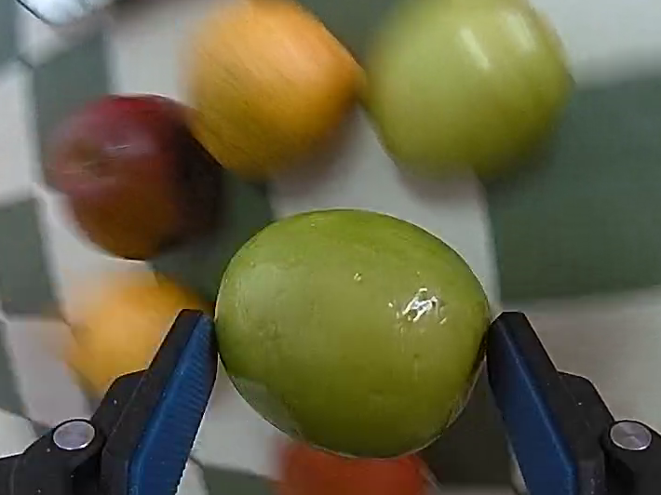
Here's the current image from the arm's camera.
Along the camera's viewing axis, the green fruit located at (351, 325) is 0.10 metres out.
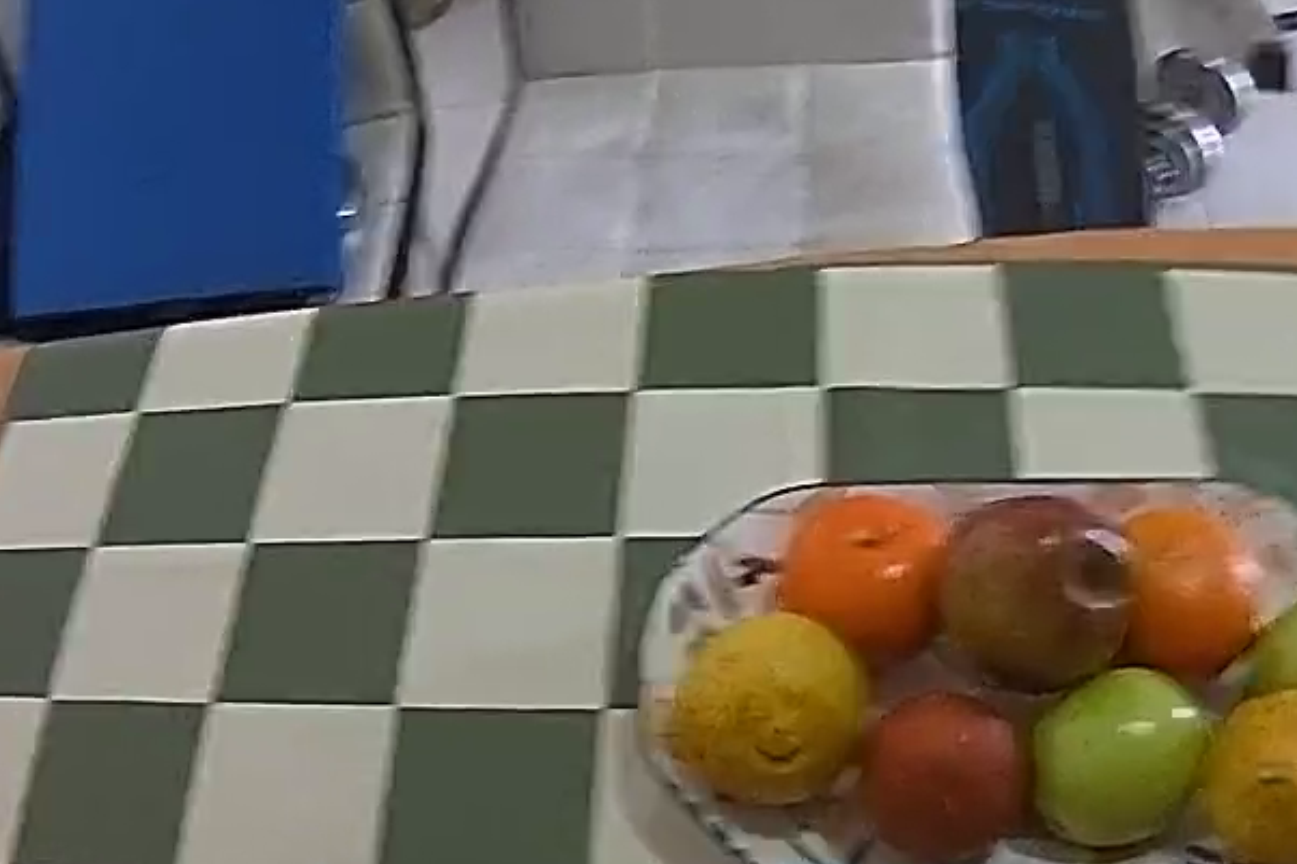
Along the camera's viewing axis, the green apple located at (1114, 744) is 0.40 metres out.
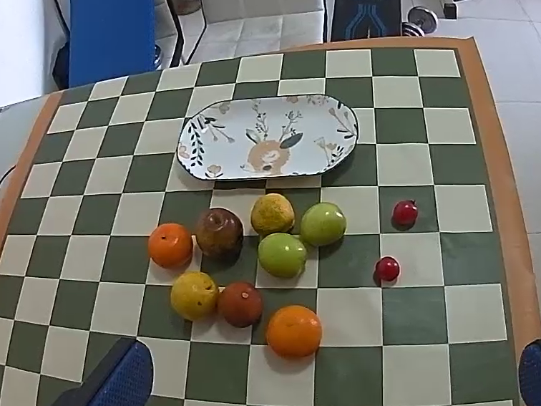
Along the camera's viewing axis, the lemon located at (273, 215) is 0.55 metres out.
